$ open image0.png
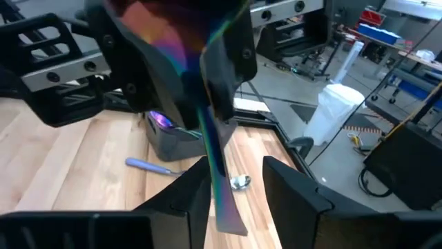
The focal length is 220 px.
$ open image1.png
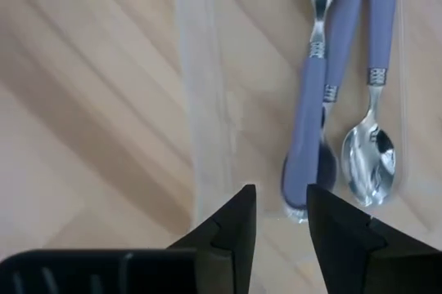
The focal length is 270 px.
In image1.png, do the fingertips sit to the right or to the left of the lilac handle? left
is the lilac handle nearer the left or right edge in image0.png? left
